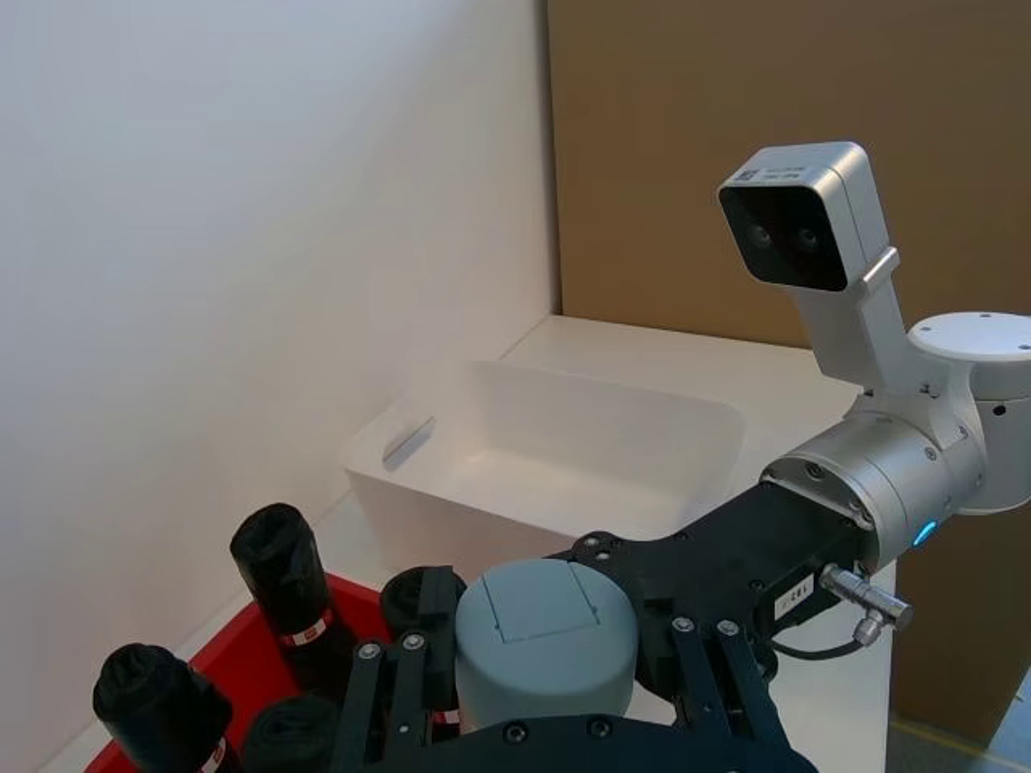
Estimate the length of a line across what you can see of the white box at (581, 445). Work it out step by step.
Actual size ≈ 32.1 cm
Opposite edges: (358, 496), (737, 411)
Size in the image = sqrt((737 - 358)^2 + (496 - 411)^2) = 388 px
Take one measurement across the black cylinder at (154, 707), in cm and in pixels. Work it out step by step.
Actual size ≈ 6.3 cm
Opposite edges: (94, 707), (231, 707)
Size in the image = 231 - 94 = 137 px
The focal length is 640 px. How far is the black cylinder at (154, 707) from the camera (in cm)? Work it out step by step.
Distance = focal length * actual size / size in the image = 640 * 6.3 / 137 = 29.4 cm
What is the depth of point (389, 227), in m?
0.652
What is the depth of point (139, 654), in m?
0.306
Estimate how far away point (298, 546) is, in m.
0.371
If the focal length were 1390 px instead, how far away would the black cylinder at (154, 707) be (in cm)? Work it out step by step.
Distance = focal length * actual size / size in the image = 1390 * 6.3 / 137 = 63.9 cm
